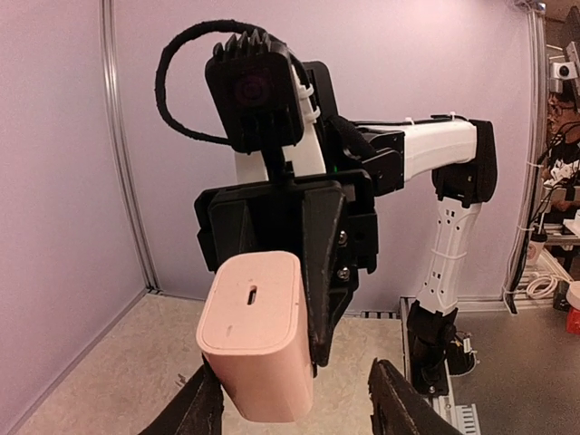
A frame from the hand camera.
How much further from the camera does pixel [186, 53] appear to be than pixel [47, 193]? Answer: roughly 4.0 inches
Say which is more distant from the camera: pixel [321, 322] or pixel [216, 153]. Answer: pixel [216, 153]
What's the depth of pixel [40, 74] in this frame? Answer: roughly 19.8 inches
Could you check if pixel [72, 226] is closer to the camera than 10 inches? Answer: no
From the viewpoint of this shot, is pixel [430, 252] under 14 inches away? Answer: no
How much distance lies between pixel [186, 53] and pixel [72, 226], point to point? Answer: roughly 19.4 inches
